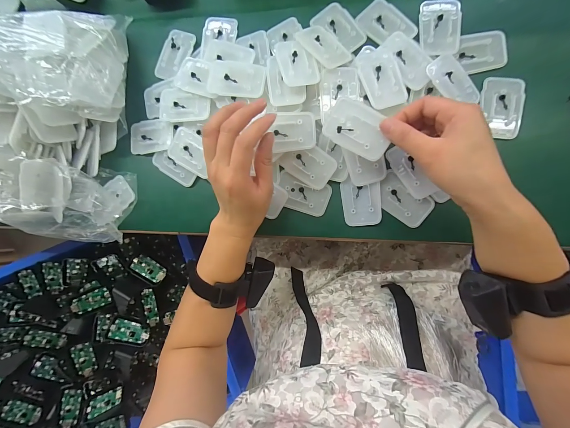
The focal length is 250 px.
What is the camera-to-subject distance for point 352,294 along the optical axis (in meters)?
0.392

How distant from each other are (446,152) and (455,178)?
2.4 cm

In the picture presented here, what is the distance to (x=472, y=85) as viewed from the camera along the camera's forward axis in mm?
288

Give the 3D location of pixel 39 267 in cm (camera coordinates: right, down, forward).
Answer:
(-46.2, 10.0, 47.1)

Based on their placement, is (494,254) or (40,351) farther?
(40,351)

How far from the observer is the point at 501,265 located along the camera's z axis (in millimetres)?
226

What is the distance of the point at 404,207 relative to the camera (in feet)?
0.983

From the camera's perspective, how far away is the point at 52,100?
266 millimetres

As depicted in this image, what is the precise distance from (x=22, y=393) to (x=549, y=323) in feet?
2.675

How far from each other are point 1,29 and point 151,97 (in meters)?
0.150

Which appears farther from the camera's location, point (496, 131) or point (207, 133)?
point (496, 131)

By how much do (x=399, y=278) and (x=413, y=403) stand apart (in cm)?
20.6

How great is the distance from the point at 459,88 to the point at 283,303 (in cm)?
39.3

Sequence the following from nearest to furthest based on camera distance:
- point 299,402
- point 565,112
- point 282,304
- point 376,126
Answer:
1. point 299,402
2. point 376,126
3. point 565,112
4. point 282,304

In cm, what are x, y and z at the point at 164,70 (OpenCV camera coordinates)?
(-16.2, -19.3, 33.6)

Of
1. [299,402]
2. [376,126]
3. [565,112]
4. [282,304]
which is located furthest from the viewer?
[282,304]

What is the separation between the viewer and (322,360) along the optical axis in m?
0.308

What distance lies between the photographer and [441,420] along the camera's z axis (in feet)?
0.626

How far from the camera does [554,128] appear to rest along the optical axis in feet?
0.925

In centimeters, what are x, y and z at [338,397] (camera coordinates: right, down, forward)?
(4.8, 16.1, 22.0)

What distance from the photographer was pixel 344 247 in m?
0.451

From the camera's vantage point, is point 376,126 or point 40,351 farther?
point 40,351

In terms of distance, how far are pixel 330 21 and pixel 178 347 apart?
0.435 metres
